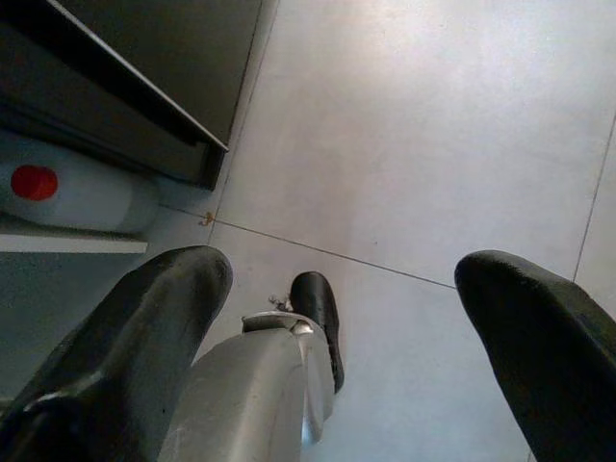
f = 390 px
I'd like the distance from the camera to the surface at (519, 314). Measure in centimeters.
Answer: About 7.7 centimetres.
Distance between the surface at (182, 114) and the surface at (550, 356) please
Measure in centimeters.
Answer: About 48.4 centimetres.
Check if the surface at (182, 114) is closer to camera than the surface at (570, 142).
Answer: Yes.
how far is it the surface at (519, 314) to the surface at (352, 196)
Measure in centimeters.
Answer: About 55.7 centimetres.
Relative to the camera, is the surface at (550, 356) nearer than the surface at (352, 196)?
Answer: Yes.
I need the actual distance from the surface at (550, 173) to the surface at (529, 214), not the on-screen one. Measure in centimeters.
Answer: About 7.1 centimetres.
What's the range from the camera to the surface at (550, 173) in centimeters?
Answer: About 59.0 centimetres.
